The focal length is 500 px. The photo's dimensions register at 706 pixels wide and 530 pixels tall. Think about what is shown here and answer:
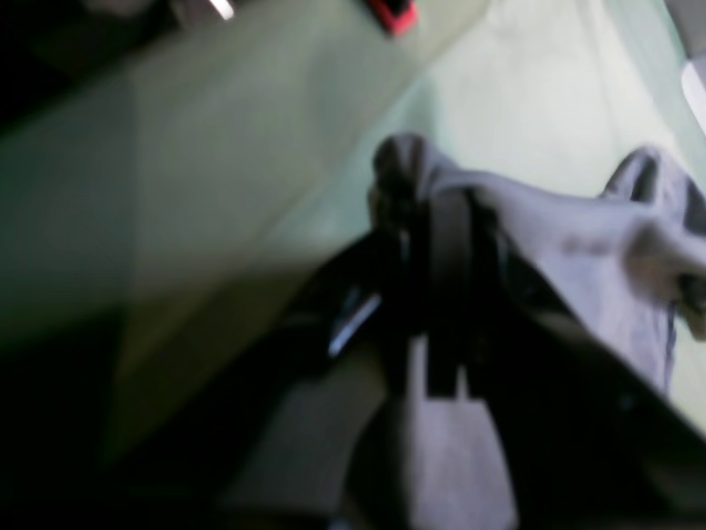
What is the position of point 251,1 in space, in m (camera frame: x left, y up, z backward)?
(0.059, 0.159, -0.305)

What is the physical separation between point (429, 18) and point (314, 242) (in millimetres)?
206

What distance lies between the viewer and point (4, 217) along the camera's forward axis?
23.4cm

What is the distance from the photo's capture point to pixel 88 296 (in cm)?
24.2

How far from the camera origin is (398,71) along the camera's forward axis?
344mm

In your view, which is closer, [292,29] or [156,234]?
[156,234]

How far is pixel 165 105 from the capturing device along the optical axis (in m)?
0.271

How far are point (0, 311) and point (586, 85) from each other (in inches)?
18.64

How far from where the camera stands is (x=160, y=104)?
0.886 feet

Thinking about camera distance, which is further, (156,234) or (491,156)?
(491,156)

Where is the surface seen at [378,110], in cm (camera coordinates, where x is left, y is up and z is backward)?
(-1.8, 10.4, -33.1)

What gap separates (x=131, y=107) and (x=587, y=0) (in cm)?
46.0

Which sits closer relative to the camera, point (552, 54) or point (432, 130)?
point (432, 130)

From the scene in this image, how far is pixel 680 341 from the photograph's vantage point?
43.3cm

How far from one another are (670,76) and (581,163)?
0.816ft

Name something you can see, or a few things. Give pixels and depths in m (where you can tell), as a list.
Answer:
- green cloth (548,91): 0.420 m
- t-shirt (611,247)

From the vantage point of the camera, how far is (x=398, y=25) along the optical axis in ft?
1.139

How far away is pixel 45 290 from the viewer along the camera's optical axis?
0.235 m
